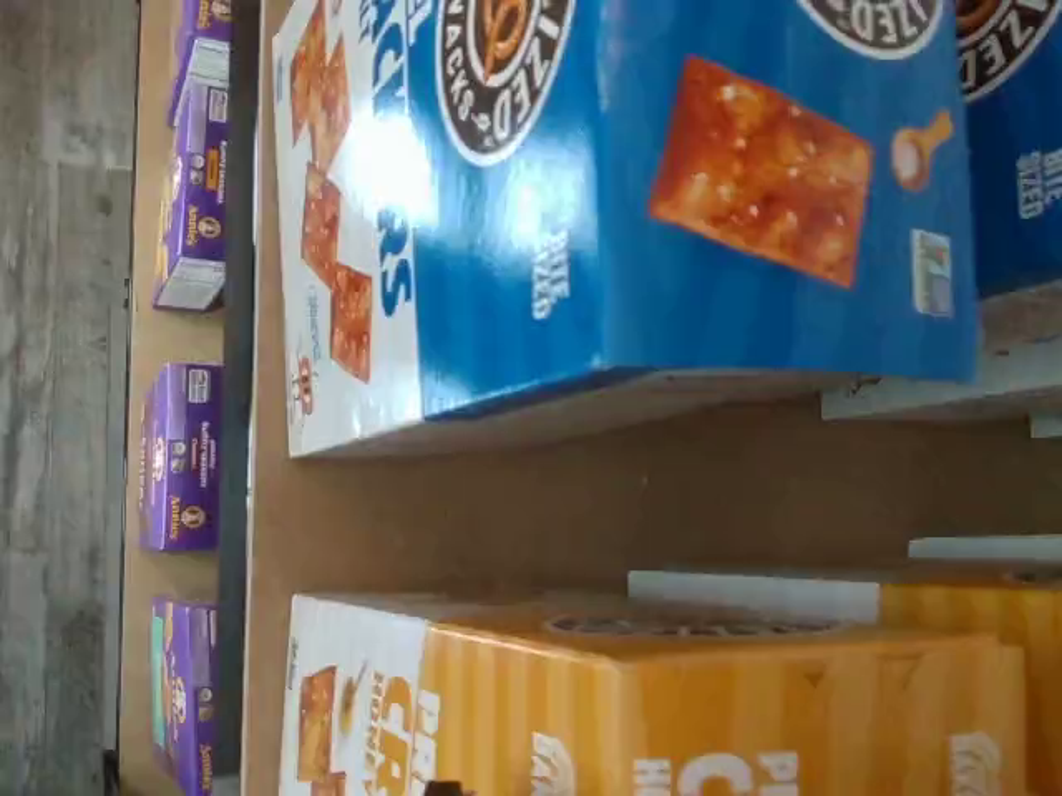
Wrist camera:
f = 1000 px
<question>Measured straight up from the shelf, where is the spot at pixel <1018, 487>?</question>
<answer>0.000 meters</answer>
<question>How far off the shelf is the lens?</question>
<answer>0.331 meters</answer>
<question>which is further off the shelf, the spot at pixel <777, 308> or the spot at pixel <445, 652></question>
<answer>the spot at pixel <777, 308></answer>
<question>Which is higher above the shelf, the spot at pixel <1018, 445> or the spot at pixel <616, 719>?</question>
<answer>the spot at pixel <616, 719></answer>
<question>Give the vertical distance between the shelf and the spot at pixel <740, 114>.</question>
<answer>0.219 meters</answer>
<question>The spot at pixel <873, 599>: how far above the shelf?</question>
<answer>0.132 meters</answer>
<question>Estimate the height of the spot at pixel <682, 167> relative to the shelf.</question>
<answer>0.217 meters</answer>
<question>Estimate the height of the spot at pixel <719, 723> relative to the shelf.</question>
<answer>0.218 meters</answer>
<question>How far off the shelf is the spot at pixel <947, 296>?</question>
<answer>0.217 meters</answer>
